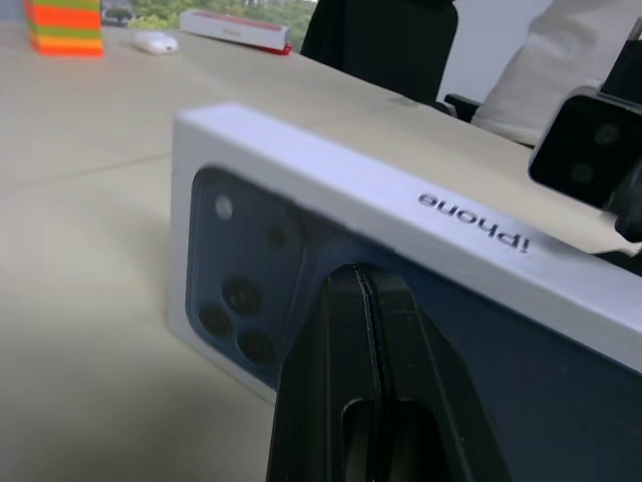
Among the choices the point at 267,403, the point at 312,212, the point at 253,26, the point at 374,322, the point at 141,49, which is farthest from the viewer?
the point at 253,26

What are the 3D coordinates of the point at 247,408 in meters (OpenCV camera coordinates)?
(-0.026, 0.059, 0.140)

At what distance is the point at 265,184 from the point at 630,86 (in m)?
0.14

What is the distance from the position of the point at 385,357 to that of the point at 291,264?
0.182 ft

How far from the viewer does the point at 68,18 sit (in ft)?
1.22

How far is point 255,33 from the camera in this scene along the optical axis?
2.036 feet

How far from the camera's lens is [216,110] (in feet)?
0.41

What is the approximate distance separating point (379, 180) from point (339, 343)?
0.06 metres

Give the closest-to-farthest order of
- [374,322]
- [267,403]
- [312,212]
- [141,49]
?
[374,322] < [312,212] < [267,403] < [141,49]

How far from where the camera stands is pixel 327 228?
0.346 ft

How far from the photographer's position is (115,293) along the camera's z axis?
6.54 inches

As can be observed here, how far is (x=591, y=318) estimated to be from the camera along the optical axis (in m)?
0.09

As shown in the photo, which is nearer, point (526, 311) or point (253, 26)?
point (526, 311)

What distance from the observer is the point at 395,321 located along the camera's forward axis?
2.82 inches

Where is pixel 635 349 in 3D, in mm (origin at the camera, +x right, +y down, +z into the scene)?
(68, 23, 85)

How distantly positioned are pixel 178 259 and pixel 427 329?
0.309 ft

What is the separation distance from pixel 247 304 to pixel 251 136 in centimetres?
5.4

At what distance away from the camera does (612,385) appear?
9.0cm

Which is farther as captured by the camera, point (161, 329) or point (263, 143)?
point (161, 329)

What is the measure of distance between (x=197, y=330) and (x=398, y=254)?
0.09 m

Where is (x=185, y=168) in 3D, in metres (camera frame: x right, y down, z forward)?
(-0.041, -0.023, 0.119)

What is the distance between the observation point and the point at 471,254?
9.3cm
